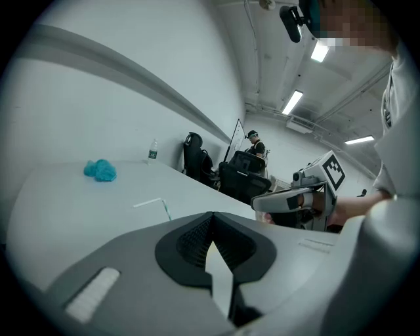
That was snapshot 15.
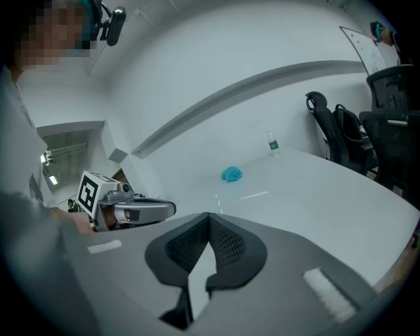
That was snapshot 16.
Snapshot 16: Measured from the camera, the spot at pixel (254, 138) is 0.96 meters away.
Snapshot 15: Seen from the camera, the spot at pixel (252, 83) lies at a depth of 2.23 meters.
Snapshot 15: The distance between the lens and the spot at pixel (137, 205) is 0.32 meters.
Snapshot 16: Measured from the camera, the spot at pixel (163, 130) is 1.13 meters away.
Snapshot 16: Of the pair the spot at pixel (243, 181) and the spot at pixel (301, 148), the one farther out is the spot at pixel (301, 148).
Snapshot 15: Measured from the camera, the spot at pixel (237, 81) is 2.09 meters away.
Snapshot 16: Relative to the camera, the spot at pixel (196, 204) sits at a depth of 0.61 meters.
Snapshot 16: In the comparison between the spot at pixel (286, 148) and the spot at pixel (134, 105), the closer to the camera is the spot at pixel (286, 148).
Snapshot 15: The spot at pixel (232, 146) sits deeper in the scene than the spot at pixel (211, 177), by 0.71 meters.
